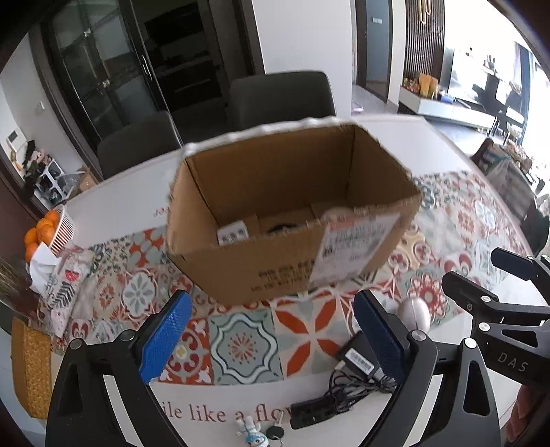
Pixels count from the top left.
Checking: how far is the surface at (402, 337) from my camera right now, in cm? About 6.5 centimetres
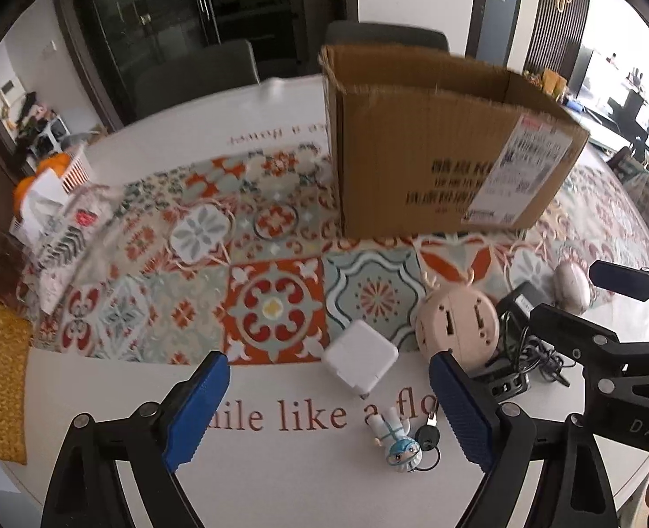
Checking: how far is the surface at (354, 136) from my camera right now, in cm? About 16.1 centimetres
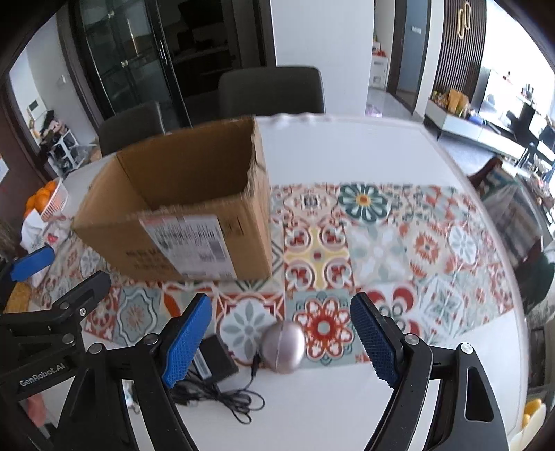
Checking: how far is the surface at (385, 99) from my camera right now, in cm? About 237.0 centimetres
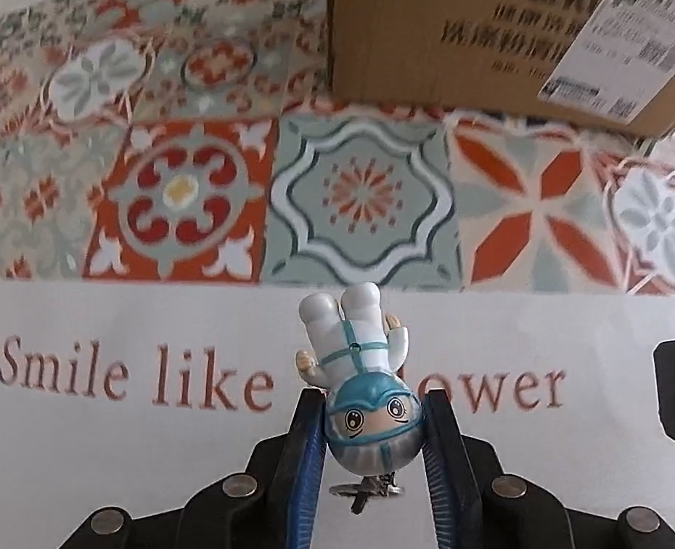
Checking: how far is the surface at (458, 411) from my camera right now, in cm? About 17.7 centimetres
